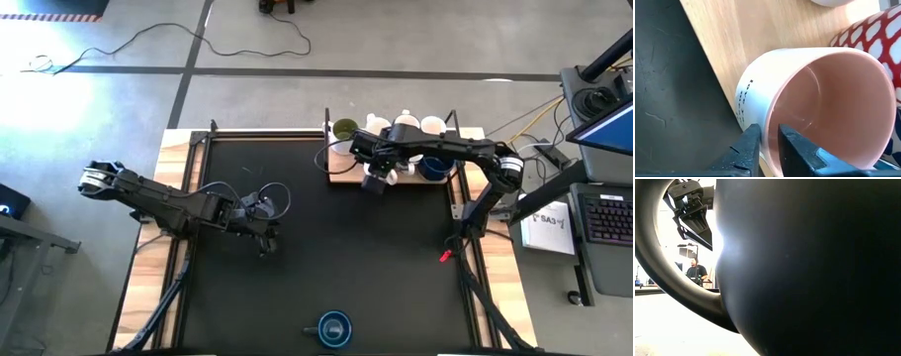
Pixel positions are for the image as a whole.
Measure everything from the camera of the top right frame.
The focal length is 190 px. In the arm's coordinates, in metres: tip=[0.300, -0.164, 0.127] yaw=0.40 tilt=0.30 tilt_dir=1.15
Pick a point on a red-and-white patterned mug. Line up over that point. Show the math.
Red-and-white patterned mug: pixel (899, 51)
Going straight down, the gripper lands at: (741, 102)
Error right in the image: about 0.081 m
Error up in the image: about 0.050 m
Image right, in the arm's axes = (cos(yaw), sin(yaw)) = (cos(0.40), sin(0.40)) = (0.921, 0.389)
Image up, in the arm's axes = (-sin(yaw), cos(yaw)) = (-0.389, 0.921)
Move = error right * image right + error up * image up = 0.081 * (0.921, 0.389) + 0.050 * (-0.389, 0.921) = (0.055, 0.078) m
Target = tip + move = (0.300, -0.164) + (0.055, 0.078) = (0.355, -0.086) m
Length of the move = sqrt(0.055^2 + 0.078^2) = 0.095 m
Lined up before the move (within 0.02 m)? 0.095 >= 0.02, so no
